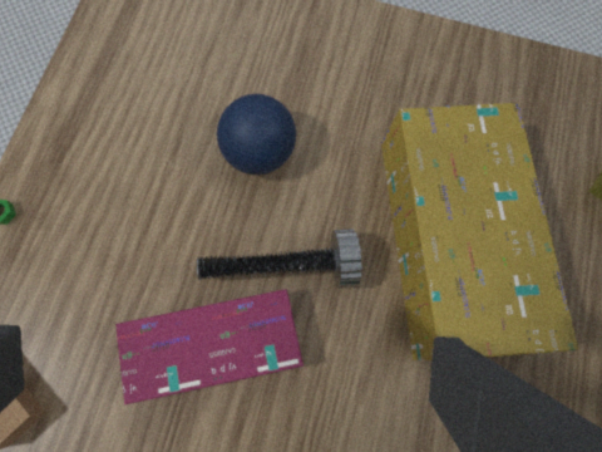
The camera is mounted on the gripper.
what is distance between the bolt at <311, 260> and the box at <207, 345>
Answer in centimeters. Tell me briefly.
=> roughly 8 cm
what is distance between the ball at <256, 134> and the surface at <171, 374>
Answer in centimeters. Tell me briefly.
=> roughly 16 cm
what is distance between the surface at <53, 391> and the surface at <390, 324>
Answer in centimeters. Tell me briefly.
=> roughly 22 cm
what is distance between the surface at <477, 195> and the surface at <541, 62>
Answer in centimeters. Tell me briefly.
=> roughly 17 cm
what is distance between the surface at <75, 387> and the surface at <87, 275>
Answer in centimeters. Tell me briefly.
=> roughly 7 cm
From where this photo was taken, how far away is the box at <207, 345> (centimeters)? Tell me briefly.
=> Roughly 28 cm from the viewpoint.
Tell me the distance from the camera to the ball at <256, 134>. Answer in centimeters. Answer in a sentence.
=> The depth is 29 cm.
